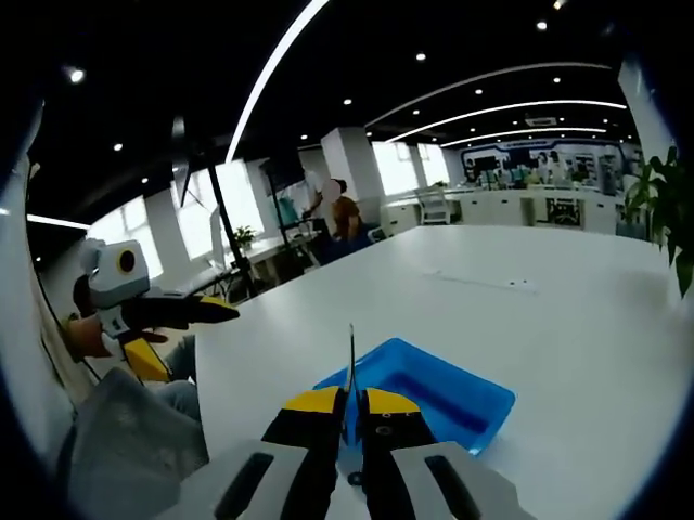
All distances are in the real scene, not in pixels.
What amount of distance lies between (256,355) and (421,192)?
2.96m

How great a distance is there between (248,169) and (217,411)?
14.445 ft

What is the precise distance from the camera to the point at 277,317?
0.54 meters

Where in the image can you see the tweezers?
[351,363]

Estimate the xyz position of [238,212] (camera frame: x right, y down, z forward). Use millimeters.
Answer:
(-2046, -1180, 3688)

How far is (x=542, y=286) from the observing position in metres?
0.34

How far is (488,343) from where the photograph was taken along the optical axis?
0.894 feet

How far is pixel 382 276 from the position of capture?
627 millimetres

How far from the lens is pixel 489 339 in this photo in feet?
0.92

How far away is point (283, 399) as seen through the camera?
27.7cm

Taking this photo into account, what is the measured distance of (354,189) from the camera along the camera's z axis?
3.89 m

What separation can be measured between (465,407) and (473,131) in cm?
655.1

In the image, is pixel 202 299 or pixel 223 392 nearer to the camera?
pixel 202 299

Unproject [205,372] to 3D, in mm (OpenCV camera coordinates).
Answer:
(-294, 193, 368)

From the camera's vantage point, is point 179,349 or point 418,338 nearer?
point 418,338

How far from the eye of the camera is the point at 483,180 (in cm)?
444.4

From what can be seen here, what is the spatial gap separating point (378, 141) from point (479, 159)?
2478mm

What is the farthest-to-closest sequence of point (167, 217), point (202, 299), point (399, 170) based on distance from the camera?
point (399, 170) → point (167, 217) → point (202, 299)
